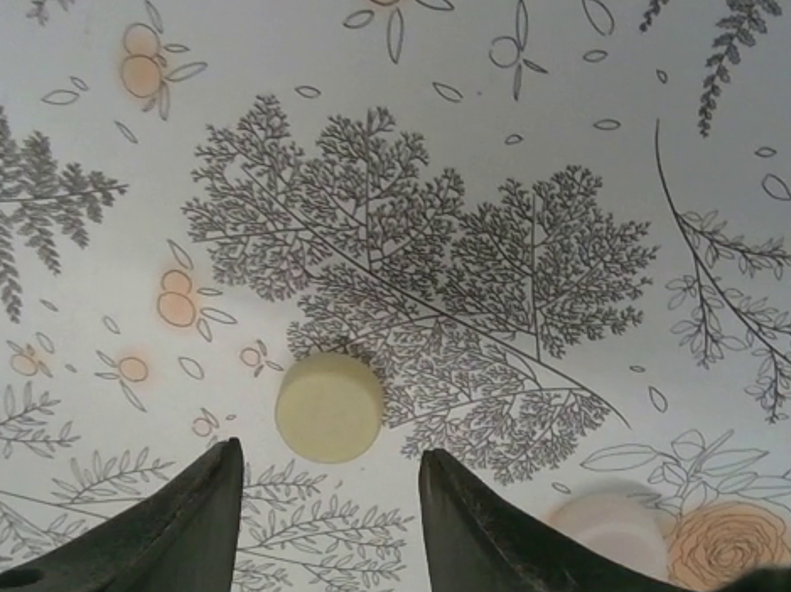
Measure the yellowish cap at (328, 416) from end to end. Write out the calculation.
Real span ≈ 3.1 cm
Endpoints: (328, 353), (328, 462)
Span in the image = 462 - 353 = 109 px
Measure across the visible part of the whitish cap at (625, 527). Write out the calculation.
Real span ≈ 3.4 cm
Endpoints: (568, 499), (666, 548)
Span in the image = sqrt((666 - 568)^2 + (548 - 499)^2) = 110 px
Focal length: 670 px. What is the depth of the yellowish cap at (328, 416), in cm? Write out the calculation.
Depth = focal length * real span / span in the image = 670 * 3.1 / 109 = 19.1 cm
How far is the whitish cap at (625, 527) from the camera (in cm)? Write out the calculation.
Depth = focal length * real span / span in the image = 670 * 3.4 / 110 = 20.7 cm
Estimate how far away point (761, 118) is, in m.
0.15
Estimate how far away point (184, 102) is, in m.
0.16
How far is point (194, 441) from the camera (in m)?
0.20
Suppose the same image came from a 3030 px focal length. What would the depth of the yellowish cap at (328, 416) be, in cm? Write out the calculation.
Depth = focal length * real span / span in the image = 3030 * 3.1 / 109 = 86.2 cm
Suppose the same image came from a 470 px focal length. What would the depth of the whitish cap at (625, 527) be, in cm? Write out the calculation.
Depth = focal length * real span / span in the image = 470 * 3.4 / 110 = 14.5 cm
